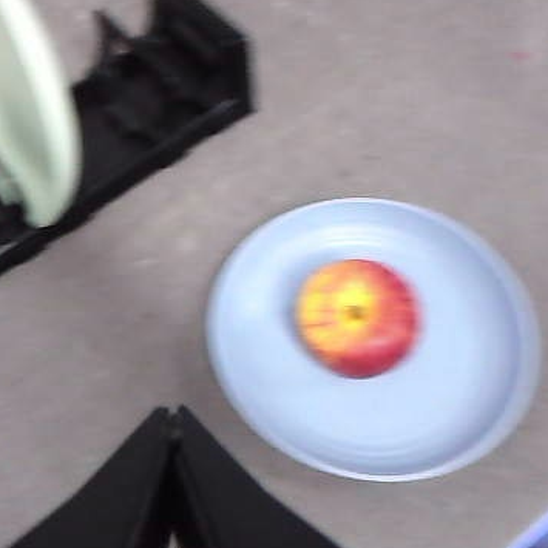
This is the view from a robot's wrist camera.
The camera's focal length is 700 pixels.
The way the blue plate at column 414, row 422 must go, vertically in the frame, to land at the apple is up.
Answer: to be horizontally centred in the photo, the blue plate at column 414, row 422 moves left.
